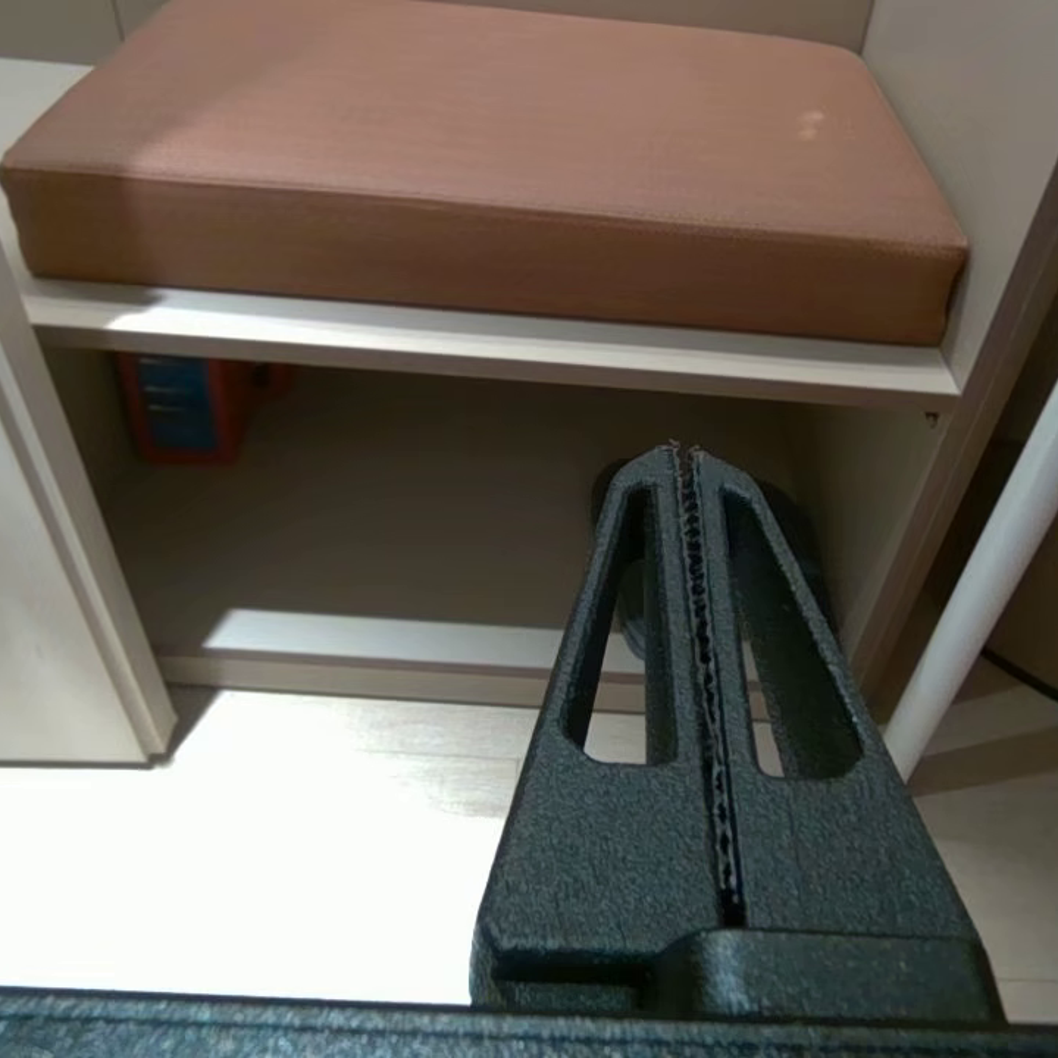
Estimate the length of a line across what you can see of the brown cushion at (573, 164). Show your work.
True size ≈ 65.7 cm
Edges: (35, 123), (939, 193)
Size in the image = √((939 - 35)² + (193 - 123)²) = 907 px
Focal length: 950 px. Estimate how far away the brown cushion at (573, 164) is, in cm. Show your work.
Distance from the camera = focal length × true size / size in the image = 950 × 65.7 / 907 = 68.8 cm
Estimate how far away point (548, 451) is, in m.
1.14
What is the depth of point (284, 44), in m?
0.80
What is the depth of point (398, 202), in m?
0.65
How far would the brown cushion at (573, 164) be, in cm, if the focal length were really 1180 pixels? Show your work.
Distance from the camera = focal length × true size / size in the image = 1180 × 65.7 / 907 = 85.5 cm
